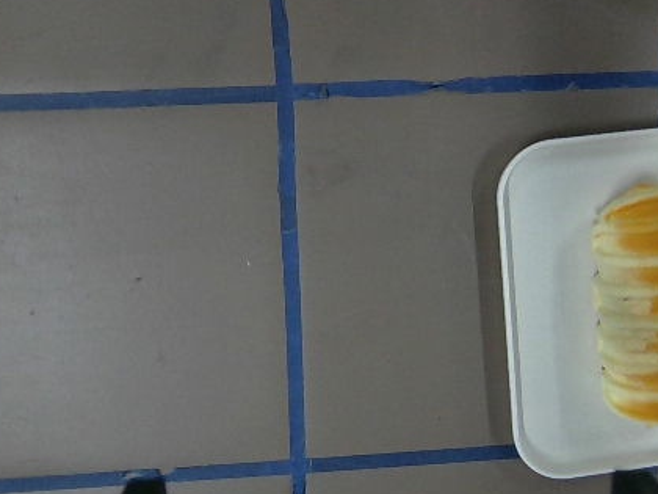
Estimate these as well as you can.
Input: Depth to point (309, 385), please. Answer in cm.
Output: 46.7 cm
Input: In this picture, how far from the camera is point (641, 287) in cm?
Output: 42.7 cm
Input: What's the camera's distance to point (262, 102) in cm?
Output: 43.3 cm
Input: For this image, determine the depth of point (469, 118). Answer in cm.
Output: 44.3 cm
